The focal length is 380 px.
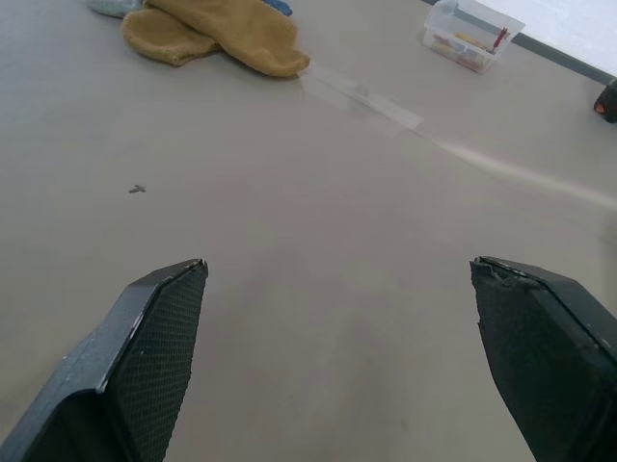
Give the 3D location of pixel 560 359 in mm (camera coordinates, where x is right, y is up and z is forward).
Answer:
(43, -22, 63)

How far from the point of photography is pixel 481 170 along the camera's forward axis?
0.316 m

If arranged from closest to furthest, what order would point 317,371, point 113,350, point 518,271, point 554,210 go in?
point 113,350, point 518,271, point 317,371, point 554,210

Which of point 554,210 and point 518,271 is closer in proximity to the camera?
point 518,271

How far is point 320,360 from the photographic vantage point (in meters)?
0.146

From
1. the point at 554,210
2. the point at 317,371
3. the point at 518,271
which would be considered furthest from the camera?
the point at 554,210

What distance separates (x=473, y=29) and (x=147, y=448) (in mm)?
602

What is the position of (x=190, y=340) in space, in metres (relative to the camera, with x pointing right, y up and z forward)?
(-0.026, -0.026, 0.089)

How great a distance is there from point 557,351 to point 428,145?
28.3cm

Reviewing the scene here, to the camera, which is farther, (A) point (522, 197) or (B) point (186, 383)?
(A) point (522, 197)

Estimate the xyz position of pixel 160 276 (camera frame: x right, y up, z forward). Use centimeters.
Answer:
(-3.1, -1.0, 8.3)

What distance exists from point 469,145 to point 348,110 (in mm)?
114

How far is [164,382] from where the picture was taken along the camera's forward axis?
7.1cm

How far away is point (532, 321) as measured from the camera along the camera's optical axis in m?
0.071

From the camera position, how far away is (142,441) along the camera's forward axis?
62 millimetres

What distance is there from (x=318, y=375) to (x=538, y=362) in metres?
0.085

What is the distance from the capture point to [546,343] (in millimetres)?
67

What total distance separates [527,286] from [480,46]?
0.533m

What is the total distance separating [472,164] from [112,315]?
316 millimetres

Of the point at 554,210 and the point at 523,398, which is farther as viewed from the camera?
the point at 554,210

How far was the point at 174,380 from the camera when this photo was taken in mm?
77

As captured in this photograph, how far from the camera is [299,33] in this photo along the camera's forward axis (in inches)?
16.32

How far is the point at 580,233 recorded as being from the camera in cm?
28.9
